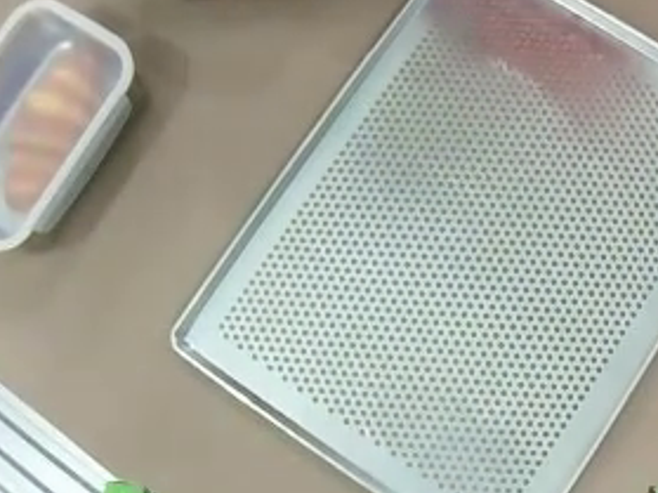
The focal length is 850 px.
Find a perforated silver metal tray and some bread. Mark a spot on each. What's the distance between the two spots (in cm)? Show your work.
Perforated silver metal tray: at (444, 298), depth ≈ 62.7 cm
Bread: at (62, 100), depth ≈ 63.4 cm
Gap in the image plane ≈ 33.9 cm
Depth gap = 63.4 - 62.7 = 0.7 cm
Distance = √(gap in the image plane² + depth gap²) = √(33.9² + 0.7²) = 33.9 cm
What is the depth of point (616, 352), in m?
0.61
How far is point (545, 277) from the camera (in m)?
0.63
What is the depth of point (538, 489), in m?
0.59
